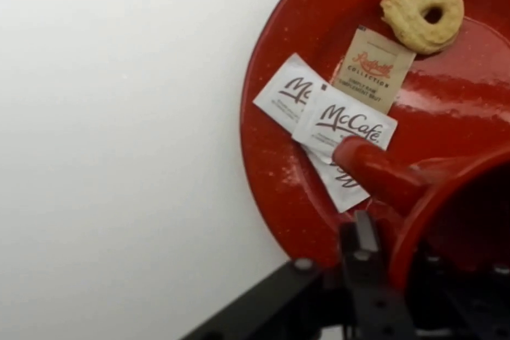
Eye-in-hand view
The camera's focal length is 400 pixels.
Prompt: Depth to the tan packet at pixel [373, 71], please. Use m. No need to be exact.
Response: 0.27 m

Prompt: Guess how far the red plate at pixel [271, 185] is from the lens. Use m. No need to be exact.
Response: 0.26 m

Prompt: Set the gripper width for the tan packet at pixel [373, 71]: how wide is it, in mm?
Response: 42 mm

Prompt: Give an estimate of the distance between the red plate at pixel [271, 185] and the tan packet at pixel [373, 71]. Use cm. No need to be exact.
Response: 10 cm

